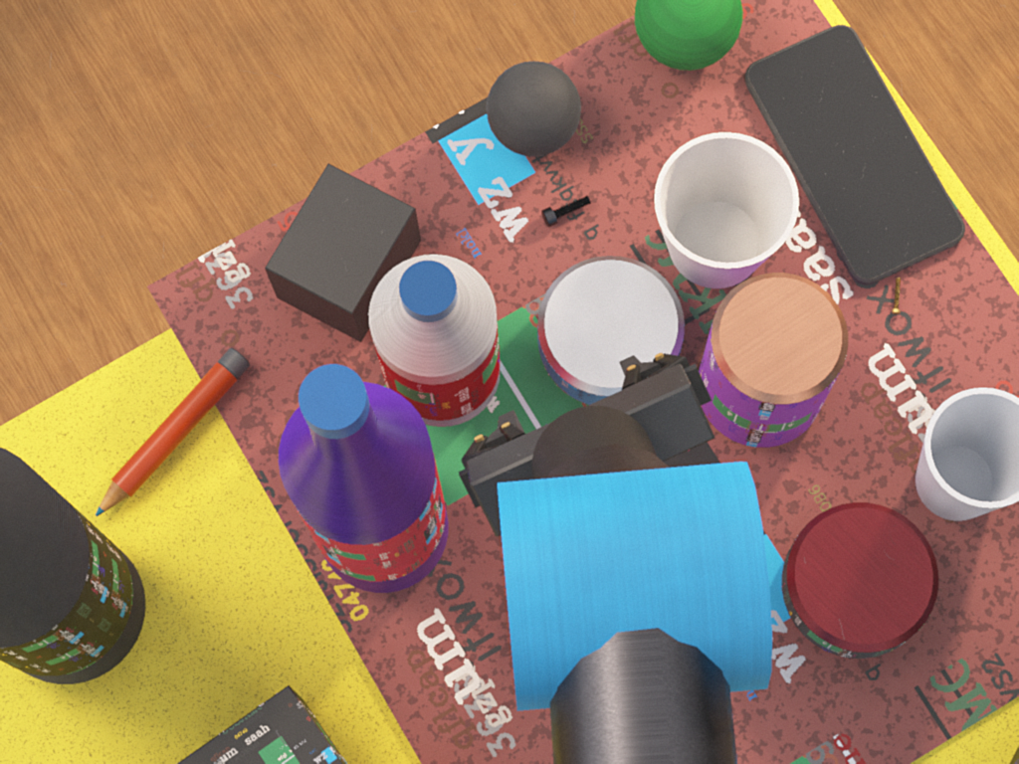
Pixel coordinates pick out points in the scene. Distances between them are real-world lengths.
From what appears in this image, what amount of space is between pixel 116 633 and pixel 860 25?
4.405 ft

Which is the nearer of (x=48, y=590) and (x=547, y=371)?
(x=48, y=590)

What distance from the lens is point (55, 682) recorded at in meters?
1.176

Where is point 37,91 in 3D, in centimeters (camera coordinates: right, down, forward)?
(-50.6, -31.2, 222.0)

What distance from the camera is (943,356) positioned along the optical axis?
4.014ft

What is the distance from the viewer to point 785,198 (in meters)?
1.184

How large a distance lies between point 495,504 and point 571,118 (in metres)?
0.320

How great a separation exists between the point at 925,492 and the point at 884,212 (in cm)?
17.8

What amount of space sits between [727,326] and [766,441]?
0.103 meters

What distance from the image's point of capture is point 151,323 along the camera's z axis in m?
2.150

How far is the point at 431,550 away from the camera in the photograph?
1.148 m

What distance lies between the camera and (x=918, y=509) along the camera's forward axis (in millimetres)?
1200

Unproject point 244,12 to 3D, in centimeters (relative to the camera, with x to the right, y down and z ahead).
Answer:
(-28.7, -40.0, 224.0)

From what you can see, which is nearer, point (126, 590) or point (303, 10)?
point (126, 590)

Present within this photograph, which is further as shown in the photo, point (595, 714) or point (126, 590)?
point (126, 590)

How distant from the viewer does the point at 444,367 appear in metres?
1.105

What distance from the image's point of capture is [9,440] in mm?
1221
